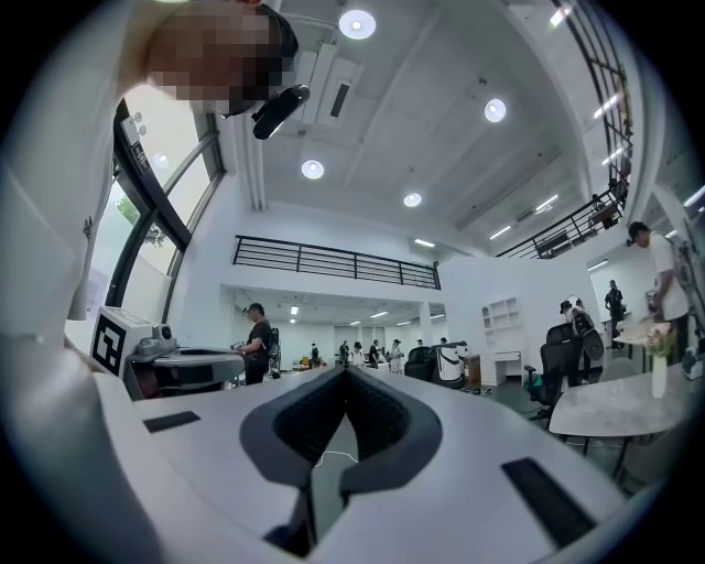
<question>The spot at pixel (379,210): how much farther than the spot at pixel (358,285) in m? A rough figure will do. Answer in a sentence.</question>
<answer>The spot at pixel (379,210) is farther by 1.3 m.</answer>
<question>The spot at pixel (433,185) and the spot at pixel (478,301): which one is nearer to the camera? Tell me briefly.</question>
<answer>The spot at pixel (478,301), I think.</answer>
<question>What's the range from the camera to the spot at pixel (314,245) in m? A rough figure will do. Tell me briefly.</question>
<answer>Roughly 4.3 m from the viewpoint.</answer>
